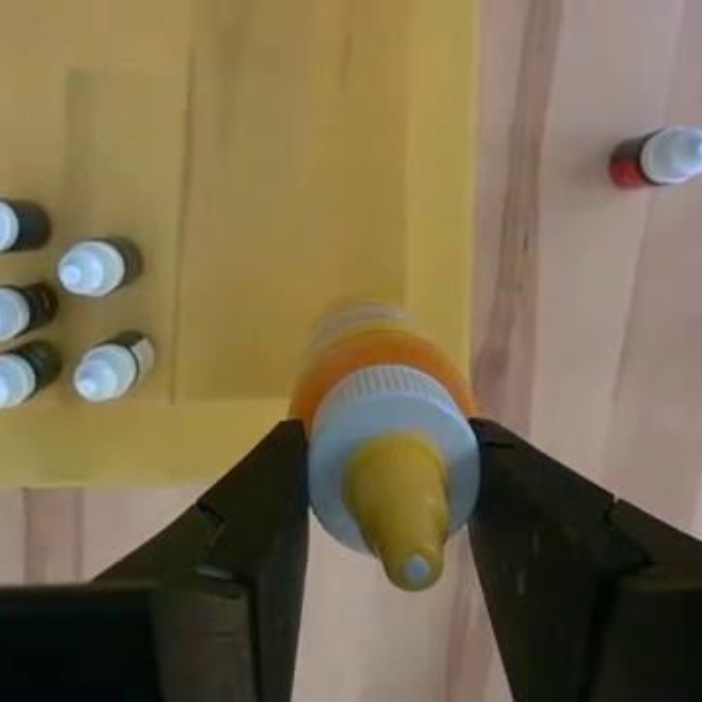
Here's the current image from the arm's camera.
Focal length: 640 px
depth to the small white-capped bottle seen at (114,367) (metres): 0.208
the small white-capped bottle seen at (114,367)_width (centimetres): 1.8
